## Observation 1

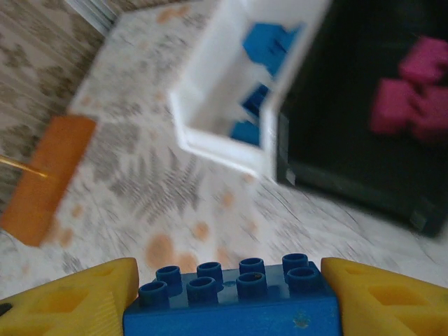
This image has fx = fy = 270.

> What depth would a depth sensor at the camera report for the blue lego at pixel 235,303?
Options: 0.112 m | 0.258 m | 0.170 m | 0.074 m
0.074 m
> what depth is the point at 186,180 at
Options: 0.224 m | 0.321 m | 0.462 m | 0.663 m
0.321 m
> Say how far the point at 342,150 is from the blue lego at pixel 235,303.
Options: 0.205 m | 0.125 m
0.205 m
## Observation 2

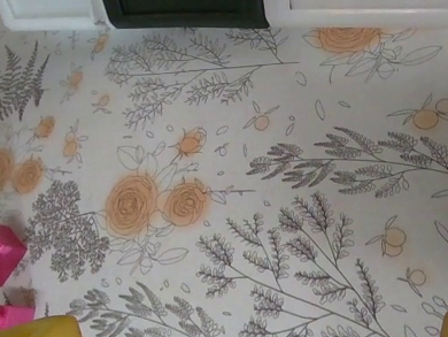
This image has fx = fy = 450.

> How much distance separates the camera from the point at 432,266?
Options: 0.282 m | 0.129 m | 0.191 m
0.191 m
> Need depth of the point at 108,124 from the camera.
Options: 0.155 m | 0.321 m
0.321 m
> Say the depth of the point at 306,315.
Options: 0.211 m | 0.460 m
0.211 m
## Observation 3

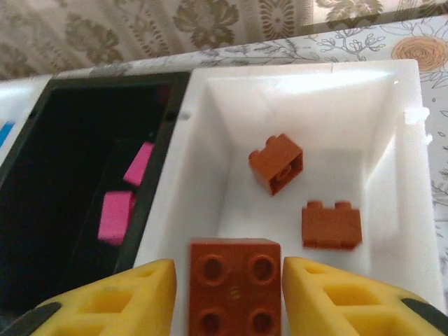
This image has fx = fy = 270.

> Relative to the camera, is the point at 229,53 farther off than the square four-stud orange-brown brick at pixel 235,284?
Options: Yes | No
Yes
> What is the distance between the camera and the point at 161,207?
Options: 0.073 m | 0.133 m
0.133 m
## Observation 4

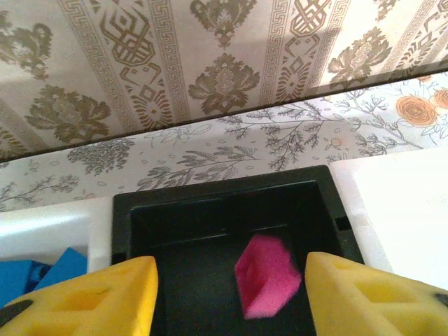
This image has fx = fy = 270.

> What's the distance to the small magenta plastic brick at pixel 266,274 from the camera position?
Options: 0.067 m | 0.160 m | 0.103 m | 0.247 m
0.160 m
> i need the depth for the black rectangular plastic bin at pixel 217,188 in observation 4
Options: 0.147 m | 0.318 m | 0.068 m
0.147 m
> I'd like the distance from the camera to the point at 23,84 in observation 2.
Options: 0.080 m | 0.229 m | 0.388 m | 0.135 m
0.388 m
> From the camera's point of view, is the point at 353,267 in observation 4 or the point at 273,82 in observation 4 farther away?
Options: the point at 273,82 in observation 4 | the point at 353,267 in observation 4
the point at 273,82 in observation 4
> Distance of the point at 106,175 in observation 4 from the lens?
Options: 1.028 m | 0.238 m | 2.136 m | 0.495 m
0.238 m
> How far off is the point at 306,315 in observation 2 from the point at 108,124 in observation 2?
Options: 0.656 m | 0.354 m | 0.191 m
0.191 m
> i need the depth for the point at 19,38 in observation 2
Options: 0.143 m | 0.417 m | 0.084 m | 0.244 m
0.417 m
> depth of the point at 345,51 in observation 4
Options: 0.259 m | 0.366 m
0.259 m
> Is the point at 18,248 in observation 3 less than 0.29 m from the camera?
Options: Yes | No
Yes
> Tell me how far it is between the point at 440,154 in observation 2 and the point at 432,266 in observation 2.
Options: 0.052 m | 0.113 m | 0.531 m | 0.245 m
0.052 m
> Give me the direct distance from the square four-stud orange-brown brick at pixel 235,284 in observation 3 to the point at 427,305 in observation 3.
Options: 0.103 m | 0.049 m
0.049 m
